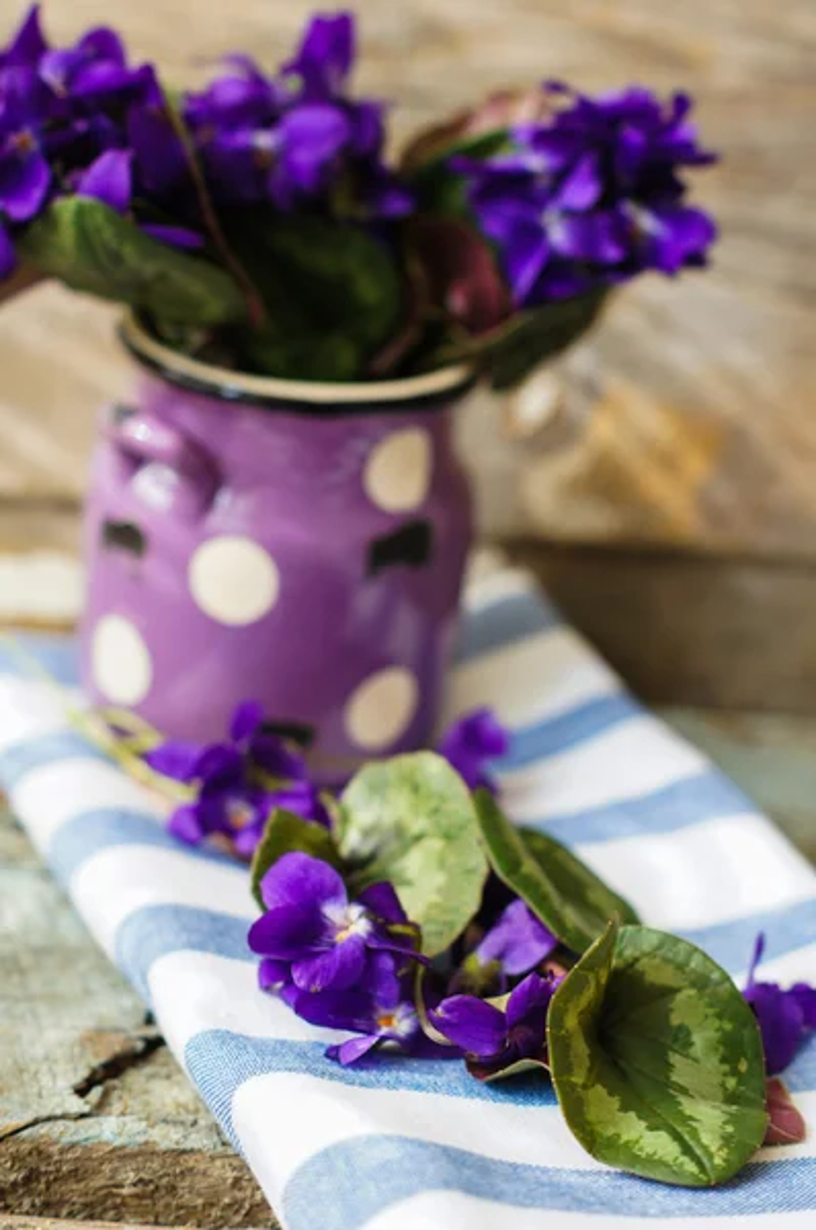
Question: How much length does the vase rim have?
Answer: About 64 millimetres.

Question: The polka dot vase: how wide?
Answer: About 91 millimetres.

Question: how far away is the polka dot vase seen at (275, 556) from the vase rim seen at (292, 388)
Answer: About 32 millimetres.

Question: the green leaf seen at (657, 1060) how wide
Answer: About 33 millimetres.

